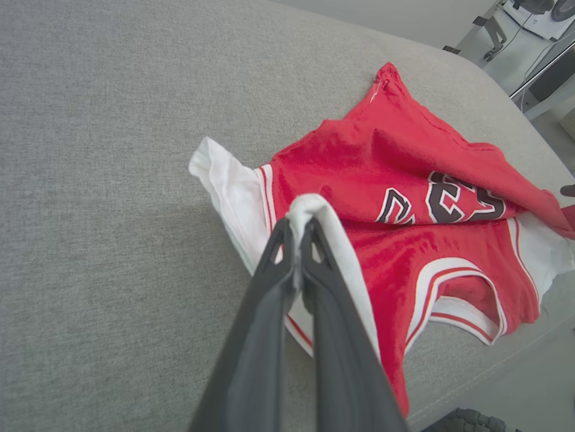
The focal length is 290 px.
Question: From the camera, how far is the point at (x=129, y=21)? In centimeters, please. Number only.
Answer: 24.4

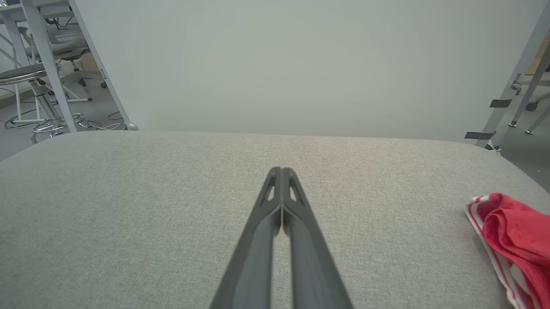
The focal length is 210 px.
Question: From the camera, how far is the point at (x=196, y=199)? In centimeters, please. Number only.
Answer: 29.0

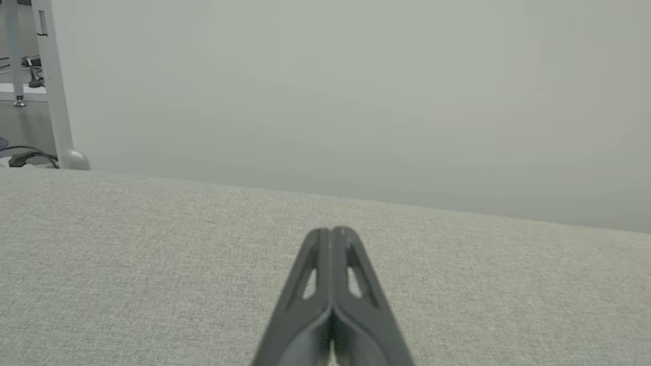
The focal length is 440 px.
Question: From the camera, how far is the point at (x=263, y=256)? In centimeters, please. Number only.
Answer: 34.6

